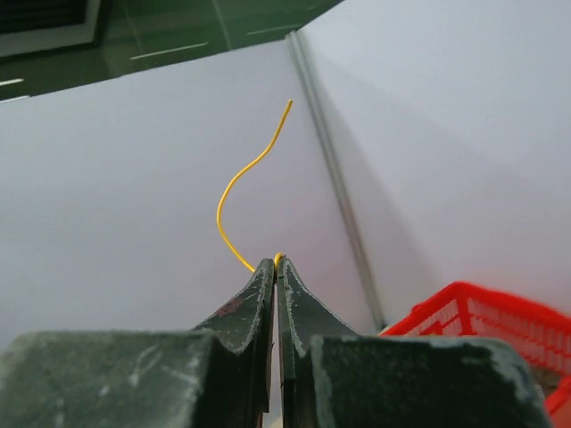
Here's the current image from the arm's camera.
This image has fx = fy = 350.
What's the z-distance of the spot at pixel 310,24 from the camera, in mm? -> About 905 mm from the camera.
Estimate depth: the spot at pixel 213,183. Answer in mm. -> Looks like 859 mm.
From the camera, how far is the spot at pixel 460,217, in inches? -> Close to 30.7 in.
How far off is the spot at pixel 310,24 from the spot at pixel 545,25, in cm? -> 54.5 cm or so.
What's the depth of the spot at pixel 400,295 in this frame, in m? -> Somewhere near 1.064 m.
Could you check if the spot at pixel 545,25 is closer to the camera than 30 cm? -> No
